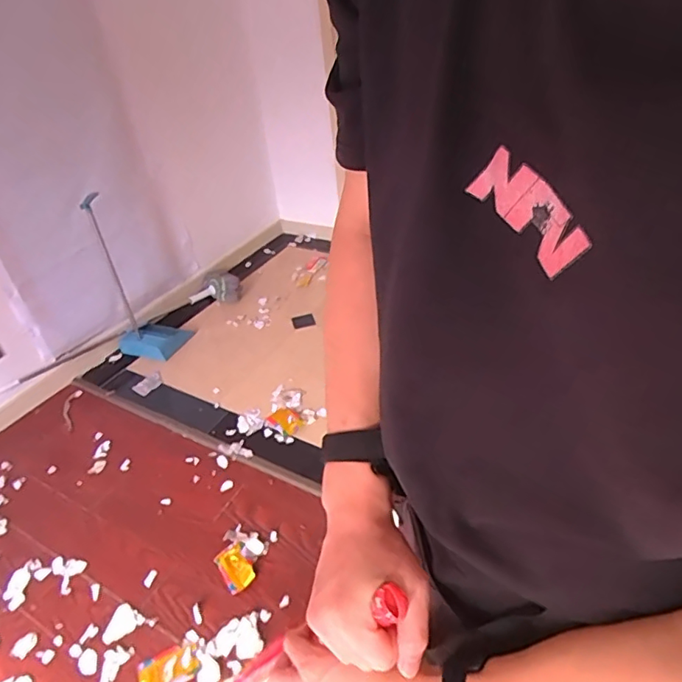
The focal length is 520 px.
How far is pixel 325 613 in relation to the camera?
1.124ft

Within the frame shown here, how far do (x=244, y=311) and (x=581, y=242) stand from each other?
2.326m

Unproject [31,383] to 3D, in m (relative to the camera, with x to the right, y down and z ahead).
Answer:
(-1.199, 0.164, 2.023)

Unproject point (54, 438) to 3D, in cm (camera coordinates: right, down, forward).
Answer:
(-104.9, 35.7, 191.1)

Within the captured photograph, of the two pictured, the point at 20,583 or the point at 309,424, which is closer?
the point at 20,583

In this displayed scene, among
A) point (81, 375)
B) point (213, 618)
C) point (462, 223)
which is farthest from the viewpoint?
point (81, 375)

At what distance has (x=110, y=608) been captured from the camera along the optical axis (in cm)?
140.1

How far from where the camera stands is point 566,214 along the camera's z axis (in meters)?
0.201

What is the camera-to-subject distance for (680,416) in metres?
0.181

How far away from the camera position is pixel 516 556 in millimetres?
316

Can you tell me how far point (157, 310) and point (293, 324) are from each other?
63.4 cm

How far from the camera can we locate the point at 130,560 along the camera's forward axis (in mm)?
1486

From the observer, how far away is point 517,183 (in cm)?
22.3

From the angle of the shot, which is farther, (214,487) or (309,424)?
(309,424)

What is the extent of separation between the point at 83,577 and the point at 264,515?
1.713ft

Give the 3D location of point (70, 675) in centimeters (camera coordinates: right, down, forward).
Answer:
(-66.0, 81.4, 127.4)

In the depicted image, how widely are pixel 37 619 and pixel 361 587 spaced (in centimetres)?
144.6

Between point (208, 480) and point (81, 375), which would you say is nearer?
point (208, 480)

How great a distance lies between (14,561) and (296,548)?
2.727ft

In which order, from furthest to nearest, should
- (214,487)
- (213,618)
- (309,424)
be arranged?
(309,424) > (214,487) > (213,618)

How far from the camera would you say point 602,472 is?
0.810 ft

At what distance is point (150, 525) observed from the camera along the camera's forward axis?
1575 millimetres

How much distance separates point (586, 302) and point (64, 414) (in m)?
2.188
